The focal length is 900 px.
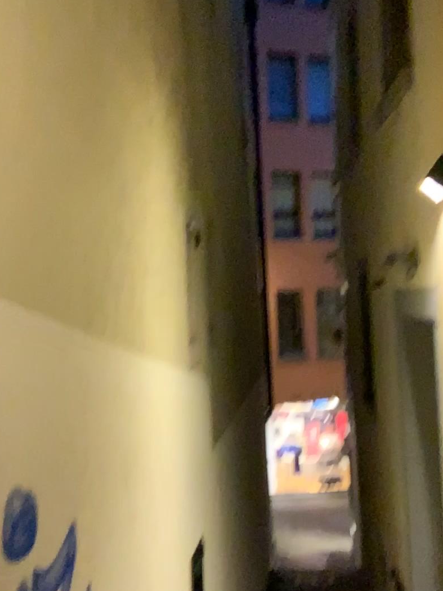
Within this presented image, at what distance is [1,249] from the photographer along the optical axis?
6.70 feet

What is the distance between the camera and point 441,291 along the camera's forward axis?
4.31 m

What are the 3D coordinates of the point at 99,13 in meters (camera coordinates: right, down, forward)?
(-0.42, -0.98, 3.09)

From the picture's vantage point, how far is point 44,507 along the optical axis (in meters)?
2.35

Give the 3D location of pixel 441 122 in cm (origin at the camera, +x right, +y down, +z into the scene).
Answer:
(108, -84, 441)

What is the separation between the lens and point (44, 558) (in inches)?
89.5

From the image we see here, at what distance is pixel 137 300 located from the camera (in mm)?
3595

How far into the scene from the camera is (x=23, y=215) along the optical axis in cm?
220

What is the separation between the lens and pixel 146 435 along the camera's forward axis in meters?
3.74

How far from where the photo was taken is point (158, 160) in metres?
4.08

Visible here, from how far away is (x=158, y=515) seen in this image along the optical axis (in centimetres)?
405

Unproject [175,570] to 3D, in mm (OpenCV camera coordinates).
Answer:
(-224, 1329, 4393)
